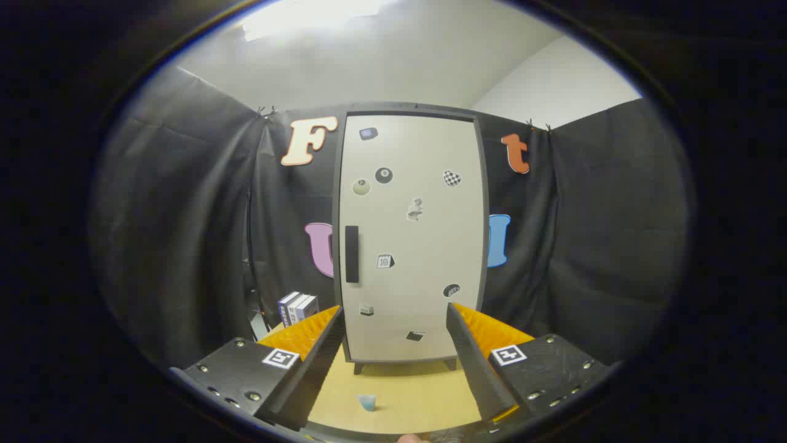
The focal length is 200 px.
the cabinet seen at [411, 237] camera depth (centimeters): 43.4
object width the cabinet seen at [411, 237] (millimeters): 340
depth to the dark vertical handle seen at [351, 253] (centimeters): 41.7
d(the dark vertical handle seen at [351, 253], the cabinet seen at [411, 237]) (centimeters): 13.3
